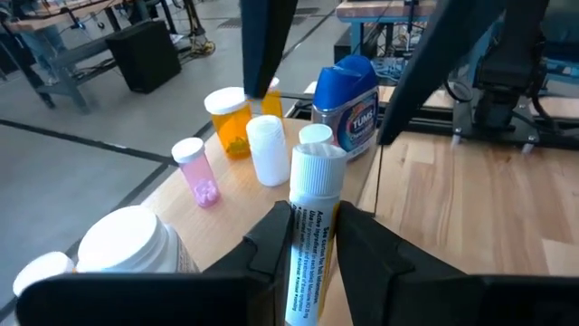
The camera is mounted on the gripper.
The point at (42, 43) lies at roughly 236.8 cm from the camera.
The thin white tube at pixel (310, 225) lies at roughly 10.1 cm from the camera.
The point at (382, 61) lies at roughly 196.4 cm from the camera.
